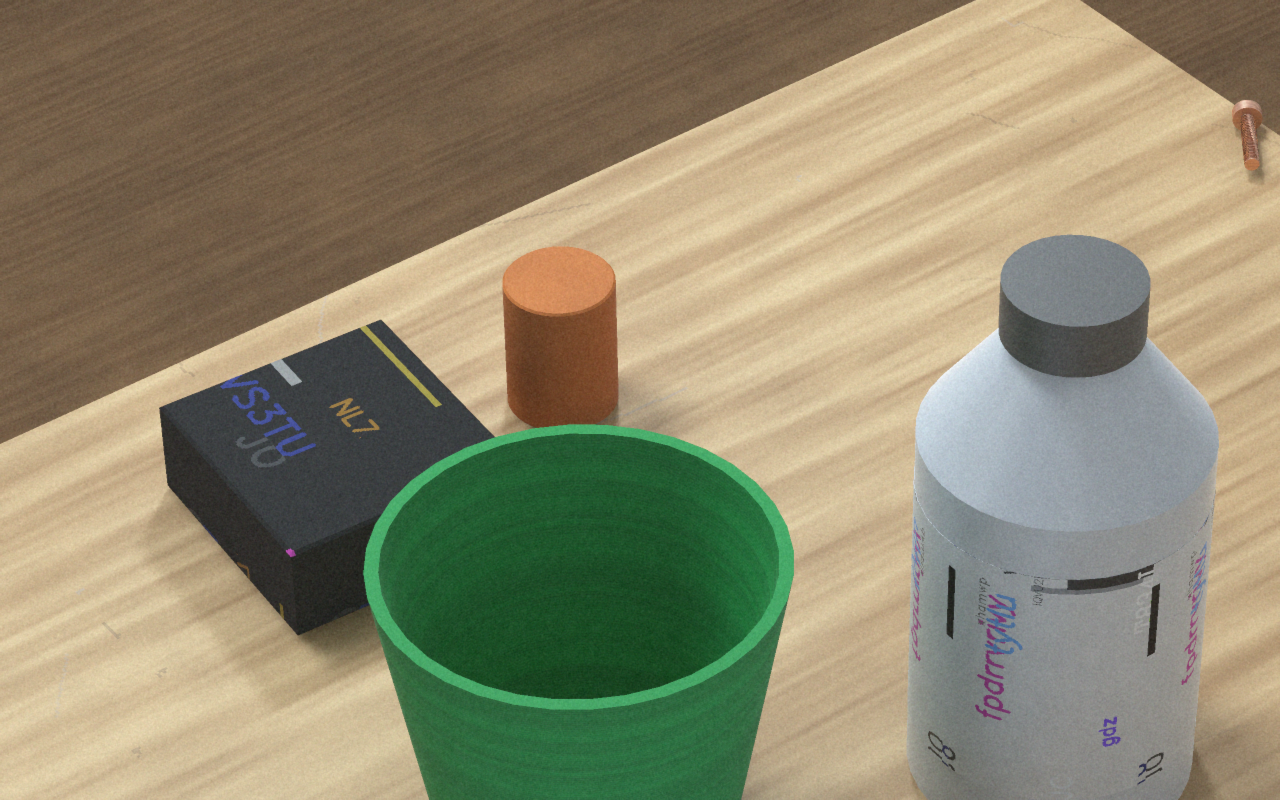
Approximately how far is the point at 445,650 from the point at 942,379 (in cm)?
12.0

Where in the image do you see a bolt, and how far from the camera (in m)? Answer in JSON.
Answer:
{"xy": [1248, 126], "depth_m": 1.158}

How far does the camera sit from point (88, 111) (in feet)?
9.060

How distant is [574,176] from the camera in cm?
270.2

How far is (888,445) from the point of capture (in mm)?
1072

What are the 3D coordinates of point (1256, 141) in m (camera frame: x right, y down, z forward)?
(0.157, -0.066, 1.155)

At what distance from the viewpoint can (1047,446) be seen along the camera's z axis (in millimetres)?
909

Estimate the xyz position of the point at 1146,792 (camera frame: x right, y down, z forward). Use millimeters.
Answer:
(108, 83, 965)

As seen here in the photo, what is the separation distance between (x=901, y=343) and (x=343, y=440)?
148mm

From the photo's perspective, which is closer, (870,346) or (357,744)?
(357,744)

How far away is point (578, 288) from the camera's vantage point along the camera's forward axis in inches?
41.81

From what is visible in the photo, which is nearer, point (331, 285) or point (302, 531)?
point (302, 531)

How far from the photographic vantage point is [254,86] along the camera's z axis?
2.779 m

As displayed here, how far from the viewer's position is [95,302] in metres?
2.616

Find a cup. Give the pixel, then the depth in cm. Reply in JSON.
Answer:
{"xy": [581, 616], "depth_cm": 97.7}

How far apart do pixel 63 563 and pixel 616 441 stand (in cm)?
15.8

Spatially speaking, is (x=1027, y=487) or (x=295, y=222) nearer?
(x=1027, y=487)

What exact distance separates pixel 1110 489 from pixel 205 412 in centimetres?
23.8

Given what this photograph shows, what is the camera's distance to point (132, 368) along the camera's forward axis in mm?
2568
